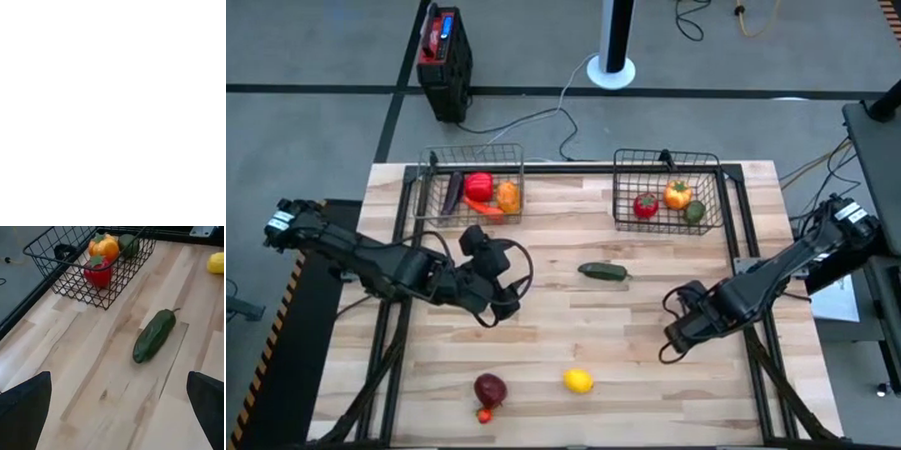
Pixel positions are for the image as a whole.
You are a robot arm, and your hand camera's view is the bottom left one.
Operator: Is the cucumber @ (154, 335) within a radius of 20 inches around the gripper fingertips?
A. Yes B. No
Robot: A. Yes
